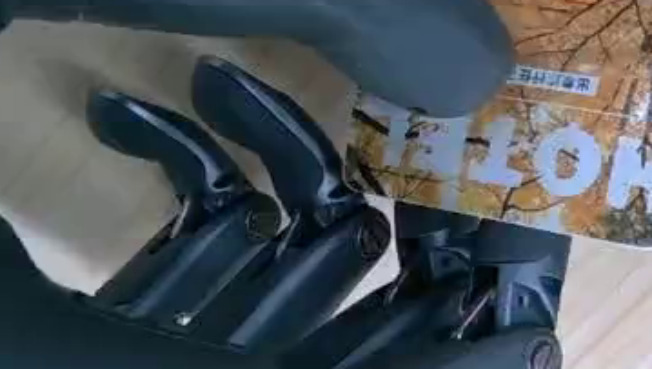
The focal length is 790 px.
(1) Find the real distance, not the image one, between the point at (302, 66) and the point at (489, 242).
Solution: 7.0 cm
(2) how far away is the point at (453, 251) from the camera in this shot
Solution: 12.7 cm
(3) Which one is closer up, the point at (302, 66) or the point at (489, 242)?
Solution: the point at (489, 242)
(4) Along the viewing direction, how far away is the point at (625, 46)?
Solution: 11.0 cm
